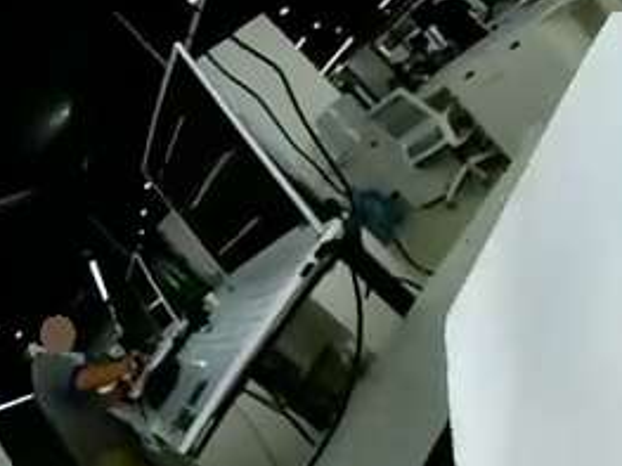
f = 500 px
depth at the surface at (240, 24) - 4.82m
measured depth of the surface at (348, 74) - 5.22m
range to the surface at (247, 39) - 4.68m
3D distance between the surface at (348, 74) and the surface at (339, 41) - 0.44m
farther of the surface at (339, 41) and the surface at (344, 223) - the surface at (339, 41)
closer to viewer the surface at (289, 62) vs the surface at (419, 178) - the surface at (419, 178)
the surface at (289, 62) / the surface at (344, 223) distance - 4.47m
